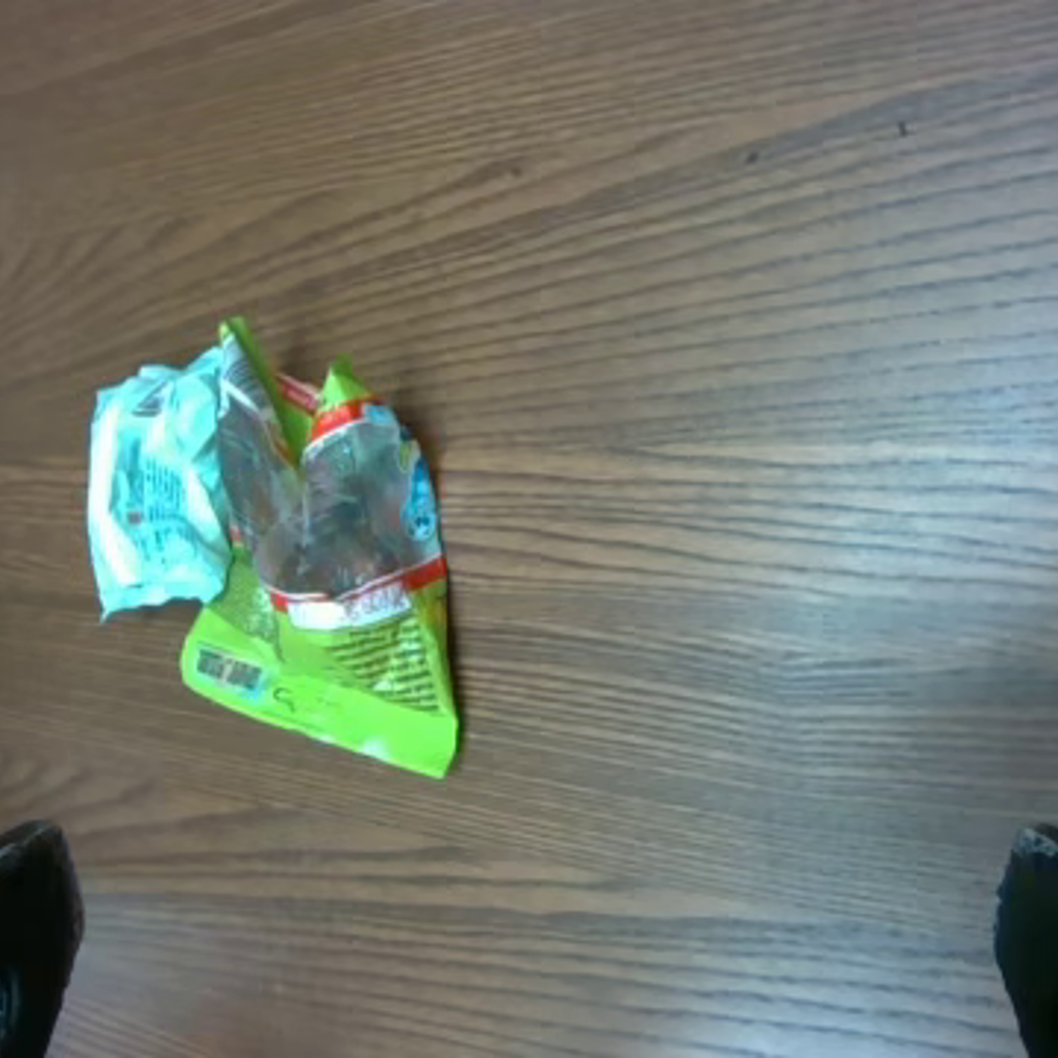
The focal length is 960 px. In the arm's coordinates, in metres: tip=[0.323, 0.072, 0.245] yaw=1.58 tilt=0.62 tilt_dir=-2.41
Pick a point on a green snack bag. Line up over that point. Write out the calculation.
Green snack bag: at (315, 650)
Going straight down, the gripper lands at: (859, 644)
Gap right in the picture ≈ -0.202 m
Gap up in the picture ≈ -0.009 m
Picture right, in the arm's axes = (cos(yaw), sin(yaw)) = (cos(1.58), sin(1.58)) = (-0.009, 1.000)
Picture up, in the arm's axes = (-sin(yaw), cos(yaw)) = (-1.000, -0.009)
Move = gap right * picture right + gap up * picture up = -0.202 * (-0.009, 1.000) + (-0.009) * (-1.000, -0.009) = (0.011, -0.202) m
Goal = tip + move = (0.323, 0.072) + (0.011, -0.202) = (0.334, -0.130) m
Length of the move = sqrt(0.011^2 + (-0.202)^2) = 0.202 m
Lined up already (within 0.02 m)? 0.202 >= 0.02, so no
